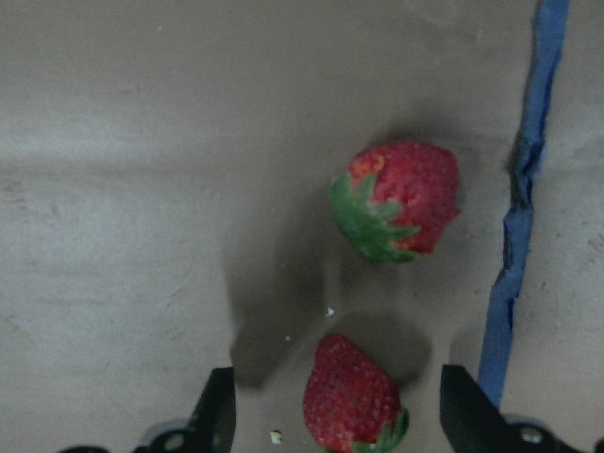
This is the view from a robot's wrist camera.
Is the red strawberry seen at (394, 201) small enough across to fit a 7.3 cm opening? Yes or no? Yes.
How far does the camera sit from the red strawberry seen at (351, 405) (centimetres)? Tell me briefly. It's about 12.8 cm away.
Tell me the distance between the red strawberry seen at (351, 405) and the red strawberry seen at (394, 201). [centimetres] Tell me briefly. ~6.4 cm
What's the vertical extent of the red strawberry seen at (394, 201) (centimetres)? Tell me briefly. I'd say 2.9 cm.
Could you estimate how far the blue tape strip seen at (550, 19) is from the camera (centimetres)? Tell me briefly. The depth is 11.9 cm.
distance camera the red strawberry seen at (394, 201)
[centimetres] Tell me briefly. Its depth is about 10.5 cm.
